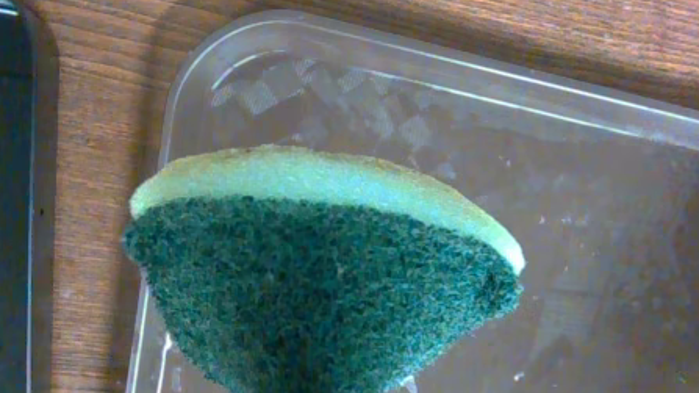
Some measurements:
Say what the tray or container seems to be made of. It seems to be made of clear plastic.
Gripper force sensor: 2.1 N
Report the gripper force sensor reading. 2.1 N
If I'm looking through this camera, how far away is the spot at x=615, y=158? Its depth is about 0.254 meters.
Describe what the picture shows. A dark green scouring sponge with a paler layer along its edge is seen above a clear plastic tray on a wooden surface, with part of a dark object at the left edge.
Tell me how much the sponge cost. Can't tell from the photo.
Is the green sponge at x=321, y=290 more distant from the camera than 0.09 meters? No
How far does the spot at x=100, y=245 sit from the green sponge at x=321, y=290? About 0.189 meters apart.
